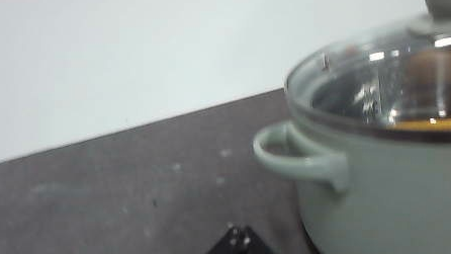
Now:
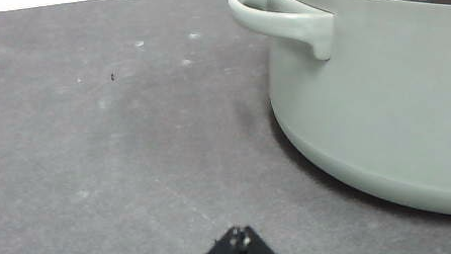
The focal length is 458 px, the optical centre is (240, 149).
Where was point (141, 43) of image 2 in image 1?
[178, 166]
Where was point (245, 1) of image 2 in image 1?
[267, 144]
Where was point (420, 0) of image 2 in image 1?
[419, 142]
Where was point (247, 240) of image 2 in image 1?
on the gripper
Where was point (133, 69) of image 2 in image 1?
[173, 193]
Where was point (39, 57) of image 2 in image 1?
[88, 189]
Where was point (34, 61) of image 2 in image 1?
[84, 194]
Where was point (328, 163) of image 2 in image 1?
out of view
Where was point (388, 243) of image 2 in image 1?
out of view
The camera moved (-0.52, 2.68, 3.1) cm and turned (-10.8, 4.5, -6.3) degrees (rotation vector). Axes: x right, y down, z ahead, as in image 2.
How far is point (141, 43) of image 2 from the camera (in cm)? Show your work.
Same point in image 1: (178, 166)
Lens distortion: small
With the camera's turn undone = (178, 166) rotated by (10.8, -4.5, 6.3) degrees = (143, 70)
Disparity in y = 70 - 43 = 27 px
Pixels from centre = 70 - 149 = -79 px
Depth = (focal length * move down - pixels from centre * move ahead) / disparity = (458 * 2.68 - (-79) * 3.1) / 27 = (1227.44 - (-244.9)) / 27 = 1472.34 / 27 = 54.5 cm
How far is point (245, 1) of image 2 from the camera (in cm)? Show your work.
Same point in image 1: (267, 144)
Lens distortion: small
With the camera's turn undone = (267, 144) rotated by (10.8, -4.5, 6.3) degrees = (236, 58)
Disparity in y = 58 - 1 = 57 px
Pixels from centre = 58 - 149 = -91 px
Depth = (focal length * move down - pixels from centre * move ahead) / disparity = (458 * 2.68 - (-91) * 3.1) / 57 = (1227.44 - (-282.1)) / 57 = 1509.54 / 57 = 26.5 cm
